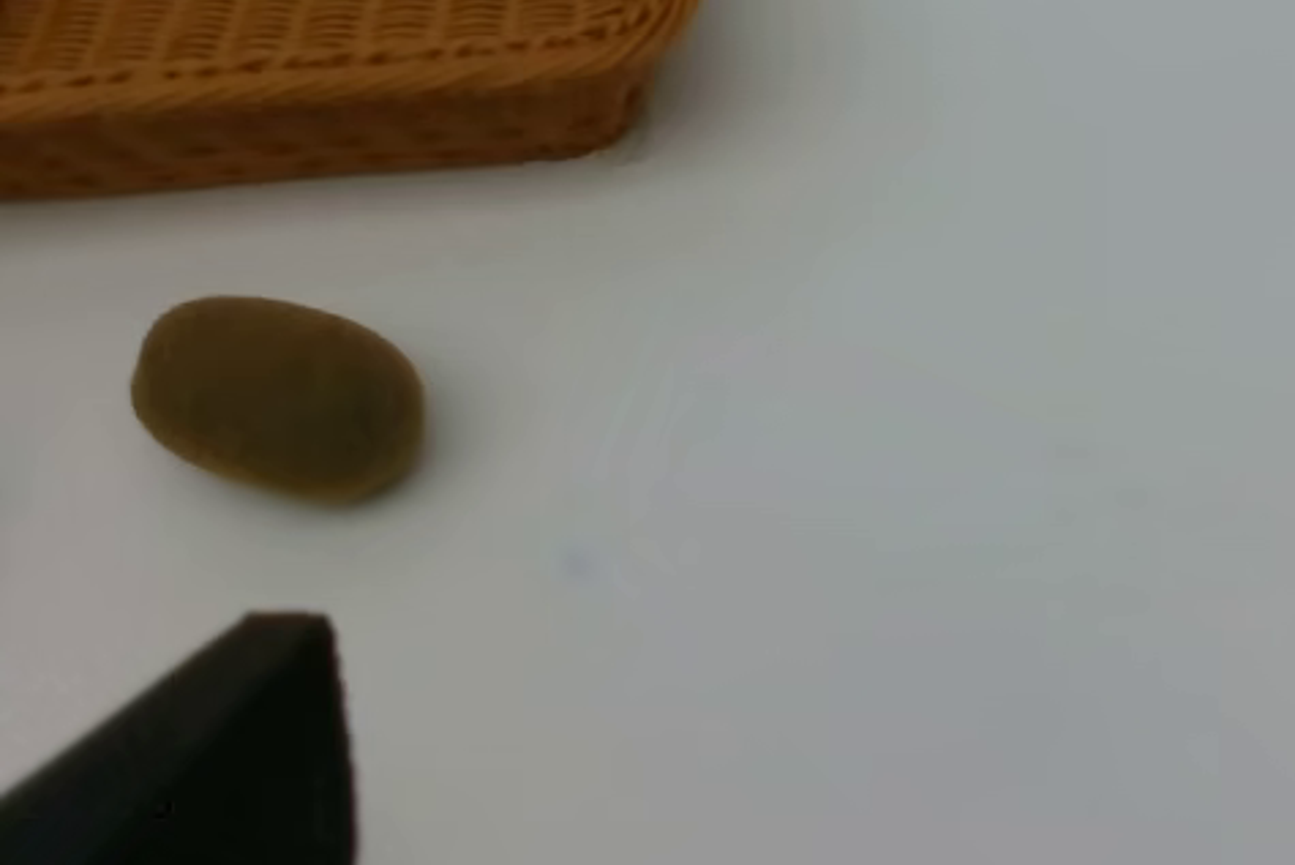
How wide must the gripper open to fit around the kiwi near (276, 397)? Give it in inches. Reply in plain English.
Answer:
The span of the kiwi near (276, 397) from edge to edge is 1.9 in.
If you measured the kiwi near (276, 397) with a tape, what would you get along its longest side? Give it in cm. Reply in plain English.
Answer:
A ruler laid along the kiwi near (276, 397) would read about 7.6 cm.
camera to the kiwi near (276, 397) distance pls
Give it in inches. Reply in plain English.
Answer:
The kiwi near (276, 397) has a depth from the camera of 16.9 in.
